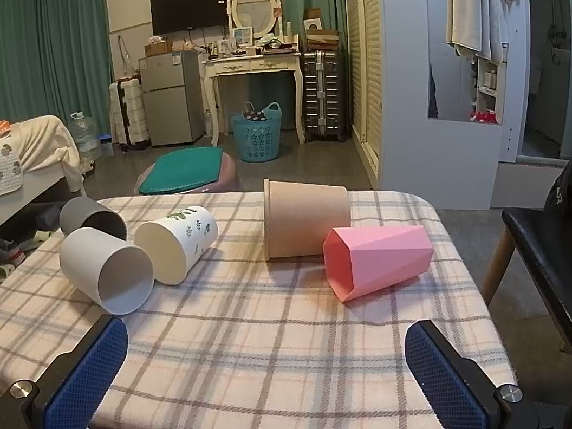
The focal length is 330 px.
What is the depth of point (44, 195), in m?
1.713
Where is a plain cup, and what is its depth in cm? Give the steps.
Position in the image: (302, 214)
Endpoints: (264, 219), (350, 219)
Size in pixels = 350 − 264 = 86 px
Actual size ≈ 8.7 cm
Distance from the camera = focal length × actual size ÷ size in pixels = 330 × 8.7 ÷ 86 = 33.4 cm
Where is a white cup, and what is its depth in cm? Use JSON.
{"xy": [173, 241], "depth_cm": 31.6}
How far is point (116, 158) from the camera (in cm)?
268.0
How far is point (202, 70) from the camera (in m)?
2.671
